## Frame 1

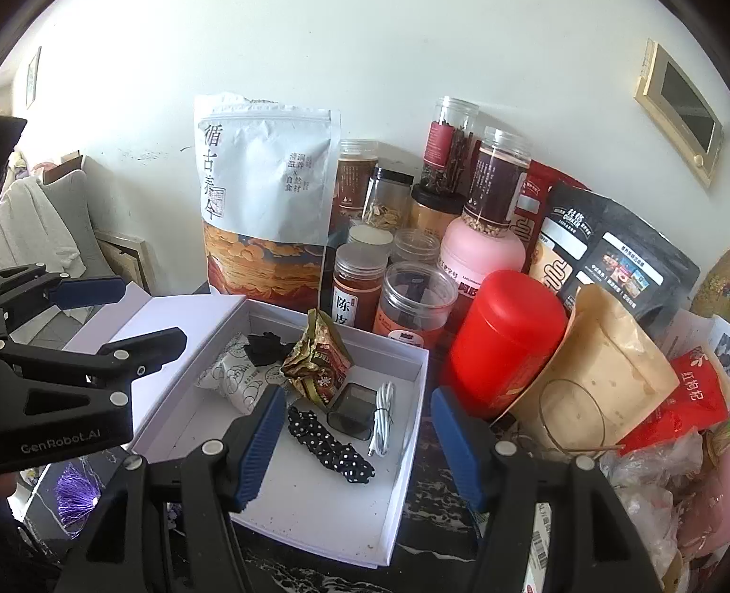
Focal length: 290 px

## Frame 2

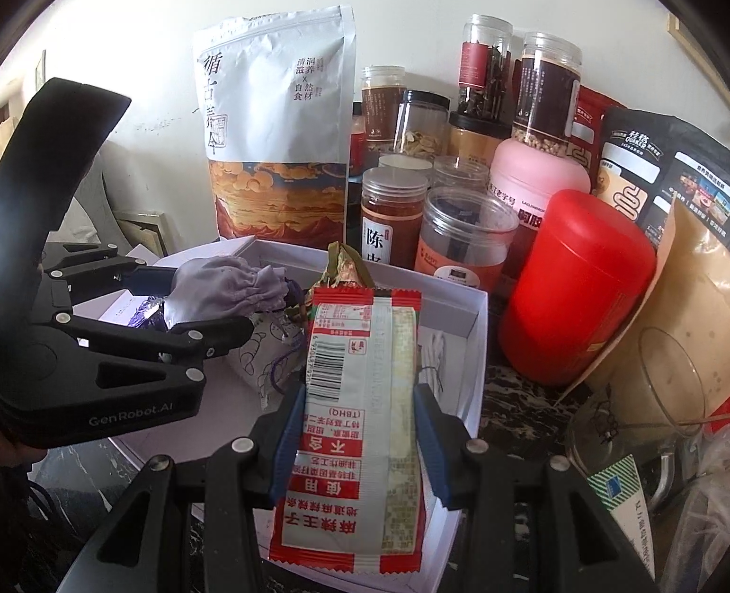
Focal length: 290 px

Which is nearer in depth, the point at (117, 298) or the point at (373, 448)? Looks like the point at (373, 448).
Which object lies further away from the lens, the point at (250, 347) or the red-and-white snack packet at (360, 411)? The point at (250, 347) is deeper.
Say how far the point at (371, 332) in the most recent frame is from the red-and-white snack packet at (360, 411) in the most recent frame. Close to 1.6in.
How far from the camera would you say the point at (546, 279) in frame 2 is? It's roughly 7.4in from the lens.
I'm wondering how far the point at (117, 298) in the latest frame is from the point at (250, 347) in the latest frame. 11.3in or so.
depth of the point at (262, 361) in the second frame That's 7.5in.
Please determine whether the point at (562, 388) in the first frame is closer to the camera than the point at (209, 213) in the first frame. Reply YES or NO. YES.
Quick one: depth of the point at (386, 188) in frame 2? Somewhere near 9.3in.
